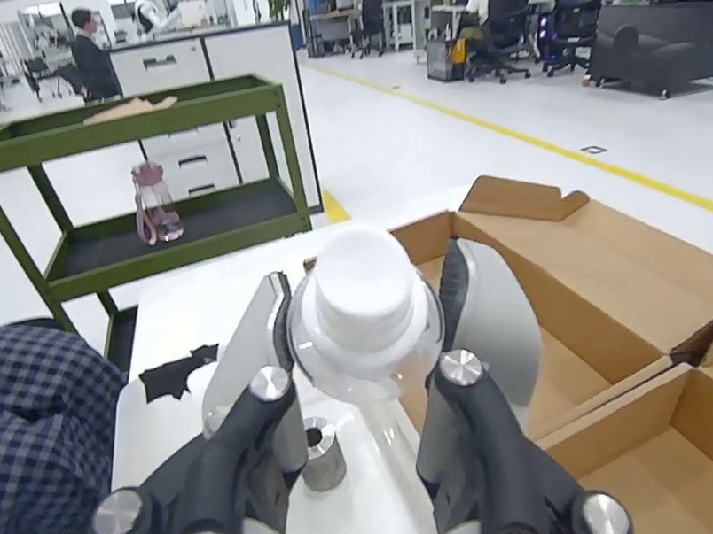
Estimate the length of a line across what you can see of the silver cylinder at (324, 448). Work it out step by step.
True size ≈ 6.1 cm
Endpoints: (324, 419), (324, 491)
Size in pixels = 491 - 419 = 72 px
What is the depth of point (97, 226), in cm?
118.3
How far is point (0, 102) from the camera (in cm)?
484.1
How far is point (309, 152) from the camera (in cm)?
203.9
